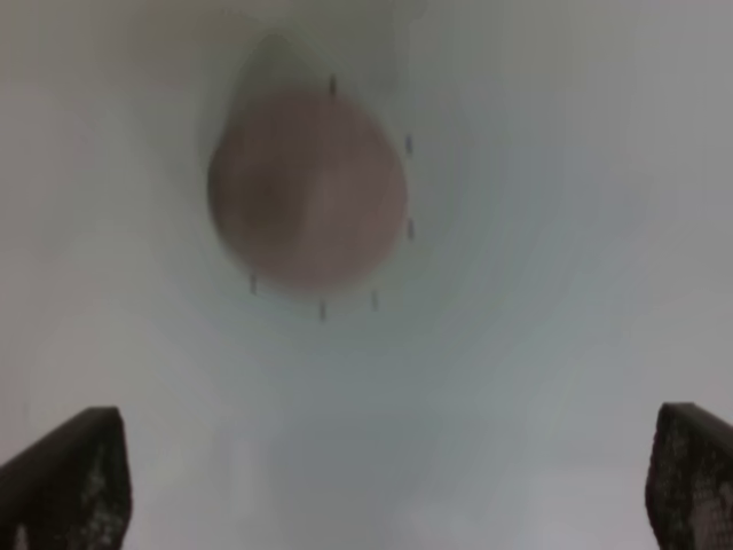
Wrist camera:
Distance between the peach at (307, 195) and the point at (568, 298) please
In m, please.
approx. 0.092 metres
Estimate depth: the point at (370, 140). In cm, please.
approx. 22.5 centimetres
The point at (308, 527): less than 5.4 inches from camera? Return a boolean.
false
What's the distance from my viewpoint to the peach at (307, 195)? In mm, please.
approx. 224 millimetres
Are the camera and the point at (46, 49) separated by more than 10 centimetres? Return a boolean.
true
